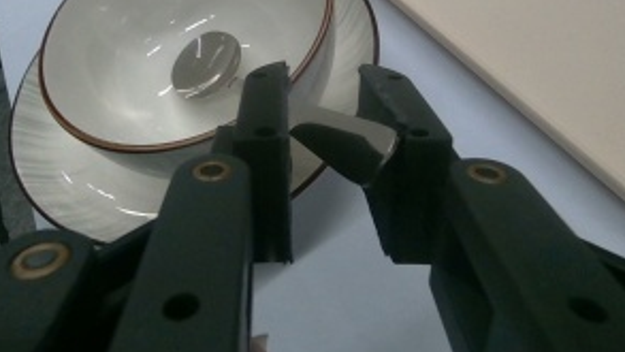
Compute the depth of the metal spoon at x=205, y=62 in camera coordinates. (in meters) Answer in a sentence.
Relative to the camera, the metal spoon at x=205, y=62 sits at a depth of 0.213 meters.
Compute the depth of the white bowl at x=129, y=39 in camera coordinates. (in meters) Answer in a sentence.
Relative to the camera, the white bowl at x=129, y=39 sits at a depth of 0.212 meters.
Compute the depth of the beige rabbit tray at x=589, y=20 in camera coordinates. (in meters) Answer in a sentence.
Relative to the camera, the beige rabbit tray at x=589, y=20 sits at a depth of 0.222 meters.
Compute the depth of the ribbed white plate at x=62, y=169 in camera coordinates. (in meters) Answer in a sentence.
Relative to the camera, the ribbed white plate at x=62, y=169 sits at a depth of 0.210 meters.
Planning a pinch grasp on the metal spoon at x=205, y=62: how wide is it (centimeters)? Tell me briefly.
The width of the metal spoon at x=205, y=62 is 3.6 centimeters.
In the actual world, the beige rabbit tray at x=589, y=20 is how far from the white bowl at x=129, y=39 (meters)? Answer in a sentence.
The distance of the beige rabbit tray at x=589, y=20 from the white bowl at x=129, y=39 is about 0.219 meters.
